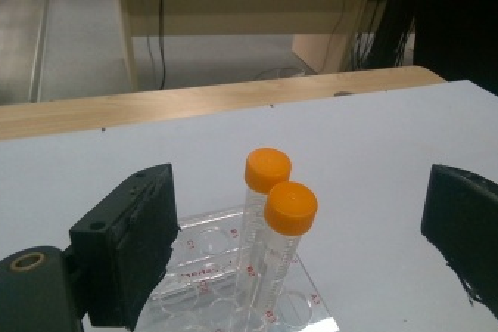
Question: Along the viewing direction, how far away is the orange cap seen at column 290, row 205?
Answer: 5.0 in.

Question: I need the width of the orange cap seen at column 290, row 205.
Answer: 0.8 in.

